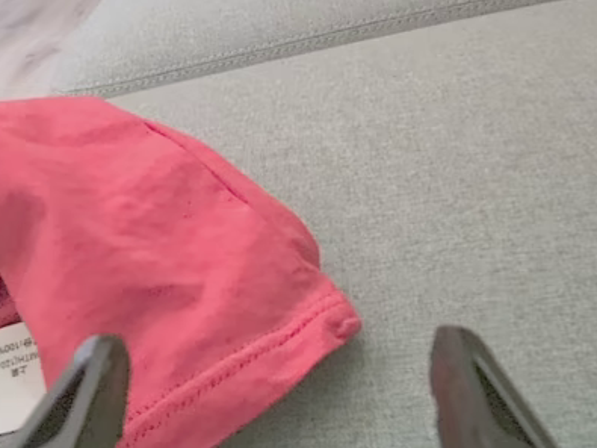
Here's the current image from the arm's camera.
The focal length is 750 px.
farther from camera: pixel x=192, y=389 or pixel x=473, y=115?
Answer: pixel x=473, y=115
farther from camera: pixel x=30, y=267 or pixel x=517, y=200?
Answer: pixel x=517, y=200
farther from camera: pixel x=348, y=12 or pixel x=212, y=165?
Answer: pixel x=348, y=12
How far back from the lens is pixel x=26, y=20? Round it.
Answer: about 252 cm
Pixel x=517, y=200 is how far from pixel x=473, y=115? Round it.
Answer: about 7 cm
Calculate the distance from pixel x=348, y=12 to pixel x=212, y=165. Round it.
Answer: about 42 cm
